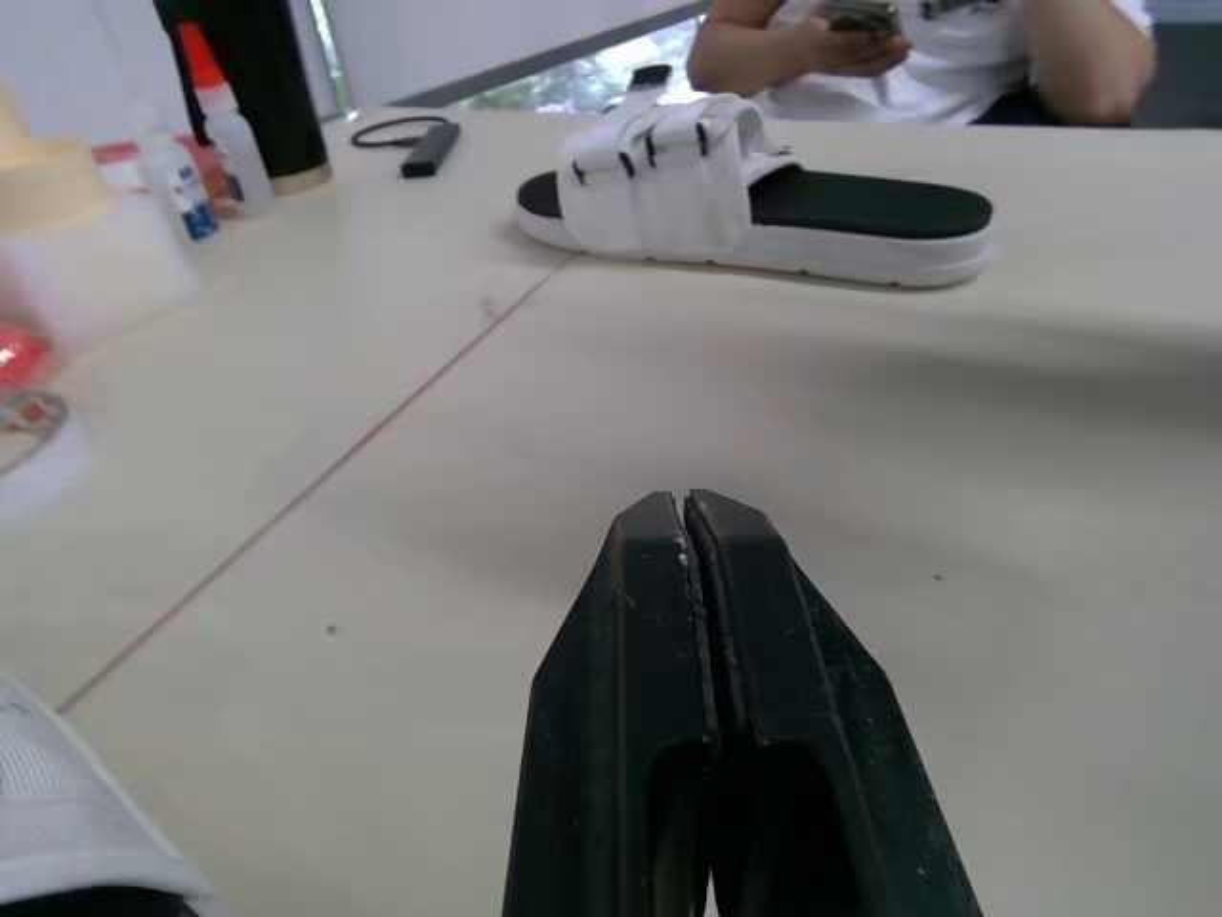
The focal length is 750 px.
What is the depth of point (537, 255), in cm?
39.6
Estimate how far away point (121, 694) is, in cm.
19.0
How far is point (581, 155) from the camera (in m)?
0.364
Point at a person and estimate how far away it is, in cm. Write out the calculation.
Position in the image: (919, 41)
Edge pixels: (688, 63), (1156, 63)
Size in pixels = 1156 − 688 = 468 px
Real size ≈ 51.9 cm
Depth = focal length × real size ÷ size in pixels = 750 × 51.9 ÷ 468 = 83.2 cm
